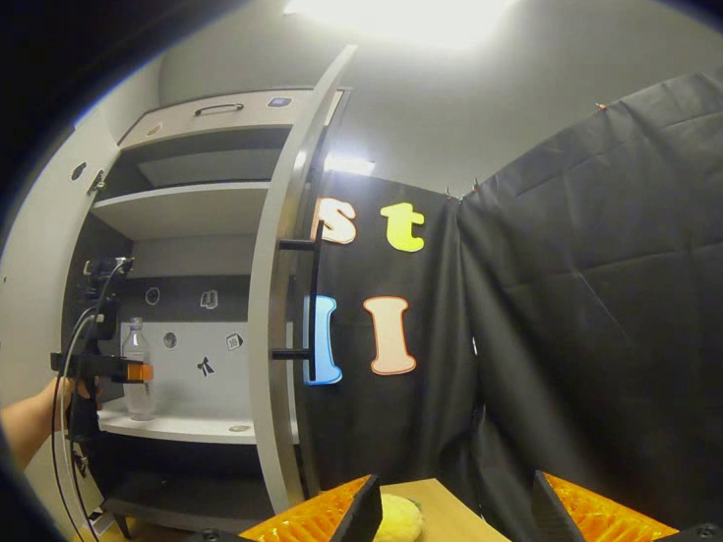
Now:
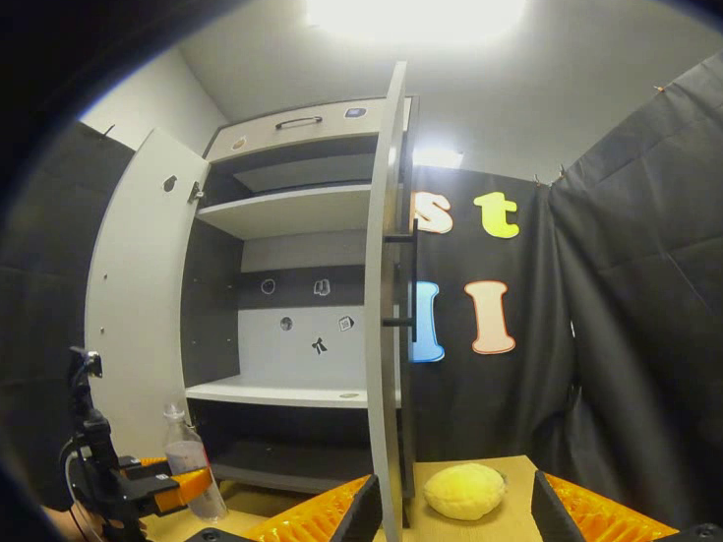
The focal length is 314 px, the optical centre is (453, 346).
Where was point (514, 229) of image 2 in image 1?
[420, 243]
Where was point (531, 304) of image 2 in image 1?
[433, 322]
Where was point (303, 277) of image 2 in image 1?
[190, 287]
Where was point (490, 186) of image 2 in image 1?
[399, 196]
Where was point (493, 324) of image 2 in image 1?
[392, 342]
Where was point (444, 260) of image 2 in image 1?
[344, 273]
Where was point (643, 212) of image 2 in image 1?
[560, 230]
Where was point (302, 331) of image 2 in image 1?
[187, 349]
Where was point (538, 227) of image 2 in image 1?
[444, 241]
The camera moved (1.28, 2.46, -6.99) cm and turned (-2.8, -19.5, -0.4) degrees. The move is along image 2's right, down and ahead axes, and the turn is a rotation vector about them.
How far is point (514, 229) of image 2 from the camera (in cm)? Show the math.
Match in image 1: (420, 243)
Lens distortion: too large to triangulate
Depth ~ 127.4 cm
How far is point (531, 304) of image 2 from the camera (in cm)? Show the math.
Match in image 1: (433, 322)
Lens distortion: too large to triangulate
Depth ~ 122.9 cm
